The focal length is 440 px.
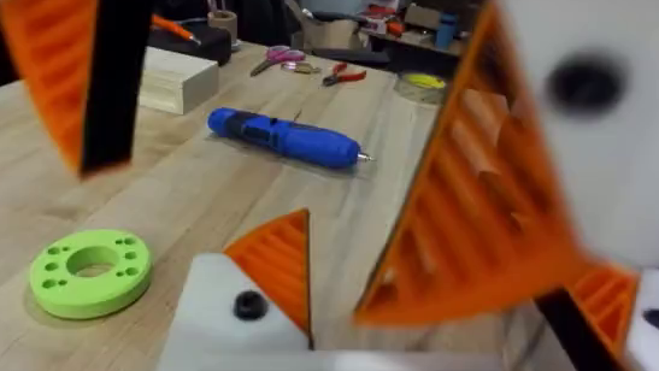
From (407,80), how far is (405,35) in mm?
1197

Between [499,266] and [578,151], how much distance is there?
3.2 centimetres

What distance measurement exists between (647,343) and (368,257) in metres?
0.284

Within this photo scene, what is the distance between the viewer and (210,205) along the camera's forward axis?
1.507ft

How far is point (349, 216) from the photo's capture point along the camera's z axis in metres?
0.482

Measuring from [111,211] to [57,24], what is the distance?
1.083ft

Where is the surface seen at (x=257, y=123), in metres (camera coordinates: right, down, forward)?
(-0.094, -0.080, 0.566)

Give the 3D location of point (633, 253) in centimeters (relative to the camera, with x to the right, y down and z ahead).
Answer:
(5.4, 1.2, 8.1)

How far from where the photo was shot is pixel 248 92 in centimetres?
75.3

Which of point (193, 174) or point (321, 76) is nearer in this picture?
point (193, 174)

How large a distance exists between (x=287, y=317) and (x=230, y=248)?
3.4 centimetres

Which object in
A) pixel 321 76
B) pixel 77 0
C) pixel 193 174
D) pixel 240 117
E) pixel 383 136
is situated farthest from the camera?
pixel 321 76

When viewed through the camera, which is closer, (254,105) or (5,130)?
(5,130)

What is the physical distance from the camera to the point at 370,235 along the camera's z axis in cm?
45.8

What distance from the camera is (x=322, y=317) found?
0.355m

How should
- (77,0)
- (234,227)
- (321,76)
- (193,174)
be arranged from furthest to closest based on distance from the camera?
(321,76), (193,174), (234,227), (77,0)

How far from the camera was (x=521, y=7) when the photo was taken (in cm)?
8.0

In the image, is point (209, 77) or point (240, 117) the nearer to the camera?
point (240, 117)

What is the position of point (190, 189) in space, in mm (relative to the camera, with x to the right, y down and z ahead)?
(-154, 5, 478)

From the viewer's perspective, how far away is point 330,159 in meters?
0.543

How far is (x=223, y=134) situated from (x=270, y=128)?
73 mm

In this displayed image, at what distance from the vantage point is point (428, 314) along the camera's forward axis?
113 mm

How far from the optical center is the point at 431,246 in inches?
4.35
